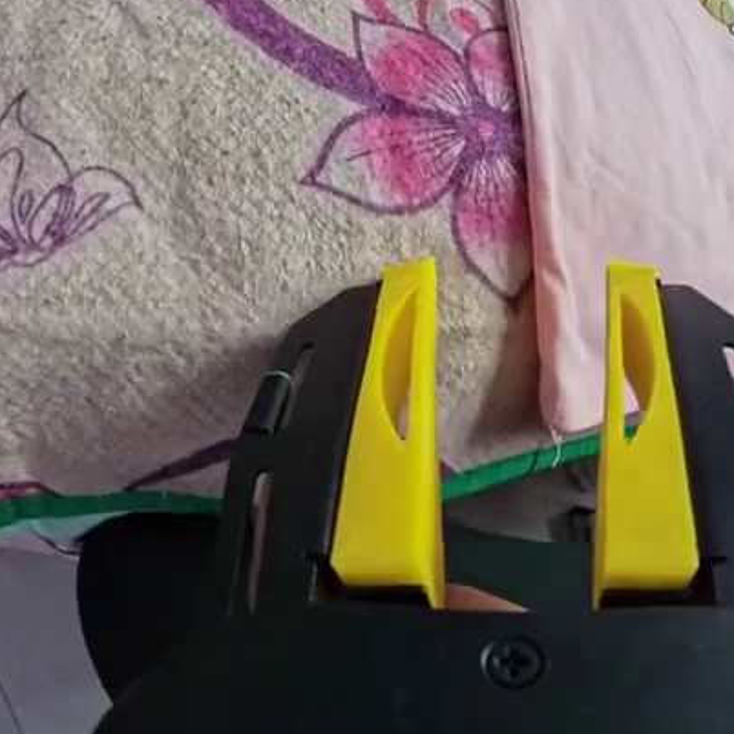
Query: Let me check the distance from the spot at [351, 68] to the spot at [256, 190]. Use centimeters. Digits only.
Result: 7.4
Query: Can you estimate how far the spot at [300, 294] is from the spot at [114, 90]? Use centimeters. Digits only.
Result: 10.9
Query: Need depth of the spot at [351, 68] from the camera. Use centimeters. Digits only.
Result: 20.7
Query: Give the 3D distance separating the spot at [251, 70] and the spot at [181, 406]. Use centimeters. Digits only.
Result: 13.4
